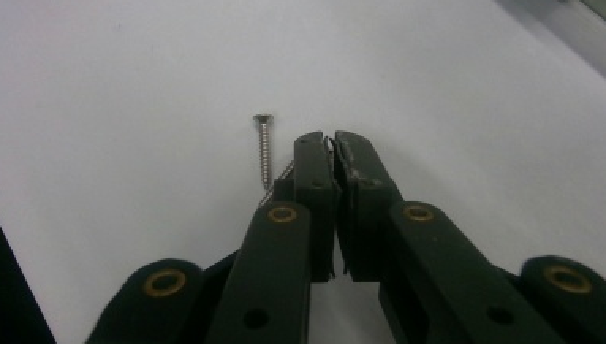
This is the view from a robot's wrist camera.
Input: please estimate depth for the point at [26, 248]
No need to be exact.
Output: The distance from the camera to the point at [26, 248] is 12 cm.
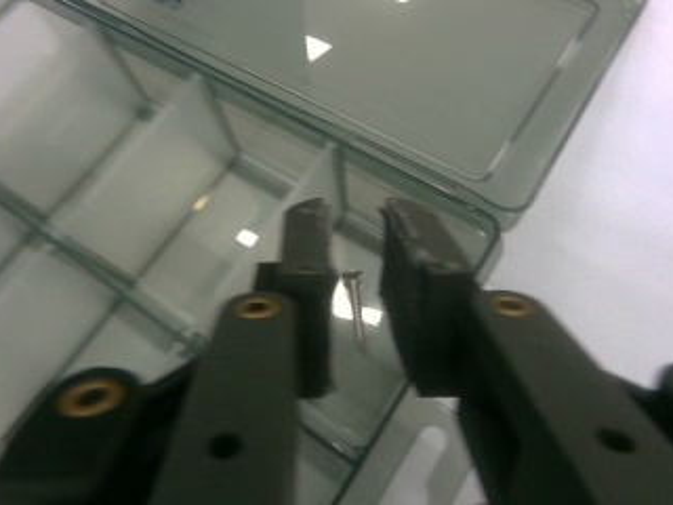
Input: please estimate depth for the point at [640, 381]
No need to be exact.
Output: The distance from the camera to the point at [640, 381] is 13 cm.
